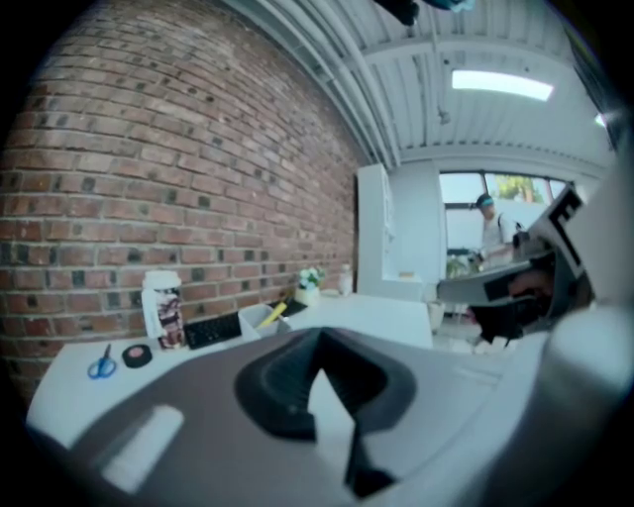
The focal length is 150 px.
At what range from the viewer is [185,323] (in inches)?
13.64

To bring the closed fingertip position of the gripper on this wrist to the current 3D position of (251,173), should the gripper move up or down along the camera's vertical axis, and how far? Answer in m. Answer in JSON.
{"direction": "up", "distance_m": 0.378}

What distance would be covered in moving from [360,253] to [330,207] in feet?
1.888

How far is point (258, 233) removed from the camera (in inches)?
22.79

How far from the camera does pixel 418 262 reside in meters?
2.109

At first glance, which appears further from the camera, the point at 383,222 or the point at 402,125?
the point at 402,125

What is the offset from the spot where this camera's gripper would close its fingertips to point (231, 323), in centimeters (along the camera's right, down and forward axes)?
(-27.8, 16.2, 29.5)

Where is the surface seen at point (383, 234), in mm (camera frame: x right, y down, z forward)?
(599, -183, 1286)

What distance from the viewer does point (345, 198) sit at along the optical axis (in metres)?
1.287

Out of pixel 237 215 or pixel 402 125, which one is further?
pixel 402 125

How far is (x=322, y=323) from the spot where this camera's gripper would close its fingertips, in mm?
419

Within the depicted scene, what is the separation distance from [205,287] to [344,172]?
136.0 centimetres

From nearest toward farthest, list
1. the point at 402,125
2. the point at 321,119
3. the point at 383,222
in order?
the point at 321,119 → the point at 383,222 → the point at 402,125

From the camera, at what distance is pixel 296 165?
74.7cm

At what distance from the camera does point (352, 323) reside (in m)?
0.483

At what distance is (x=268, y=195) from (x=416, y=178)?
261.8cm

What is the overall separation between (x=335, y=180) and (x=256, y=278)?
3.162 ft

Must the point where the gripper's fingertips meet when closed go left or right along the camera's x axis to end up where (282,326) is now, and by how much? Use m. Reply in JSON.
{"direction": "left", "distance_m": 0.097}

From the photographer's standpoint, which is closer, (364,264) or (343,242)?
(343,242)

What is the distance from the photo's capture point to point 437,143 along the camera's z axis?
175.7cm

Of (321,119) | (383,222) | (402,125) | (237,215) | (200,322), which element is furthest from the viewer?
(402,125)

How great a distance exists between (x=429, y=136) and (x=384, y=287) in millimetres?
2489

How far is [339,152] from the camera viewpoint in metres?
1.187

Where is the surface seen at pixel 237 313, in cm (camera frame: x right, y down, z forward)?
(-29.1, 21.4, 48.3)

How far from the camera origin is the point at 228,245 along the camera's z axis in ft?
1.569

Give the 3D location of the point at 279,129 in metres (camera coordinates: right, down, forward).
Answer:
(-0.194, -0.643, 0.623)

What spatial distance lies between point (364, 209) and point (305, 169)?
777 millimetres
